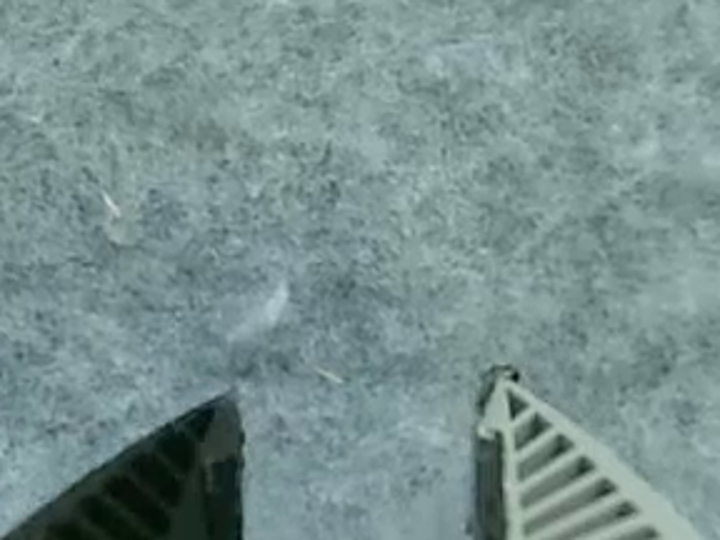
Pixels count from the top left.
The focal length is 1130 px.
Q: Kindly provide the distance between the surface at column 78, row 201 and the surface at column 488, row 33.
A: 6.2 cm
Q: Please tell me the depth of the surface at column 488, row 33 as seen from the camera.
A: 15.6 cm
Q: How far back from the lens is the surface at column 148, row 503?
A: 11.1 cm
